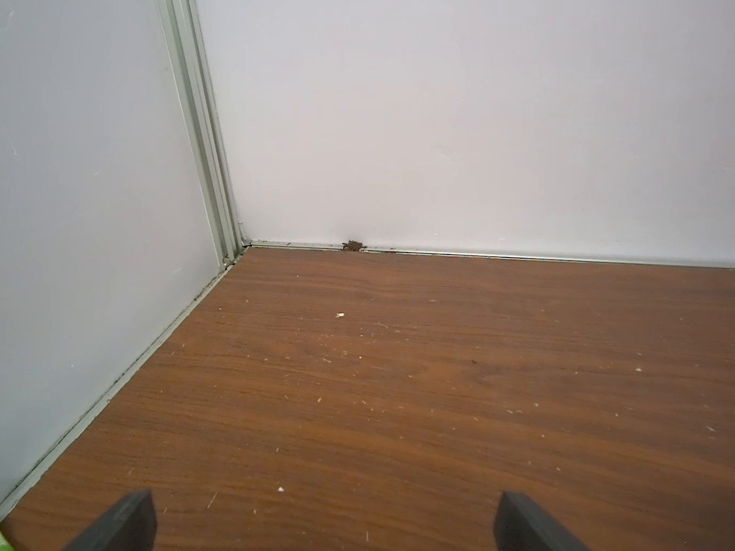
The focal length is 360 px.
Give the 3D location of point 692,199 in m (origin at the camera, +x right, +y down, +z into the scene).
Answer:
(0.345, -0.076, 0.447)

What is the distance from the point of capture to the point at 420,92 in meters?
0.435

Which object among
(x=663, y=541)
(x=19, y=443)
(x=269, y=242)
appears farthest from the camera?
(x=269, y=242)

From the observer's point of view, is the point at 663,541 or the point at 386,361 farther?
the point at 386,361

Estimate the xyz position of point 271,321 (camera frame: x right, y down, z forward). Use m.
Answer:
(-0.096, 0.043, 0.344)

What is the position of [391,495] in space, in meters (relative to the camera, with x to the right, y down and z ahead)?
(0.013, 0.120, 0.210)

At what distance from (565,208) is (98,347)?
0.533m

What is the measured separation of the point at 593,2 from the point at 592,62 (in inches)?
1.91

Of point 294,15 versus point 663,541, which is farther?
point 294,15

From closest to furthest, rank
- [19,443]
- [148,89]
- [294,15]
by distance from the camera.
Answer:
[19,443], [148,89], [294,15]

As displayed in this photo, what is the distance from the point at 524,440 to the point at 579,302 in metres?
0.174

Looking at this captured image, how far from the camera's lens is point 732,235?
454 mm

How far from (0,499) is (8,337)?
0.114 m

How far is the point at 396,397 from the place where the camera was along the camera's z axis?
26.9cm

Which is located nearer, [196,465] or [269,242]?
[196,465]

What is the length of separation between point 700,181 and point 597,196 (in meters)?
0.090

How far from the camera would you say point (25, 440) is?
0.247m

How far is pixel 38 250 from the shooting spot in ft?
0.857

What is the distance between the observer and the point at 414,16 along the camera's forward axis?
401mm

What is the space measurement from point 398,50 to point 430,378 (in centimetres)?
33.6

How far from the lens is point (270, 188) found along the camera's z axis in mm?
514

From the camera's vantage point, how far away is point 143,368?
289 millimetres

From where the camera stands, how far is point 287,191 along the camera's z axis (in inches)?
20.12
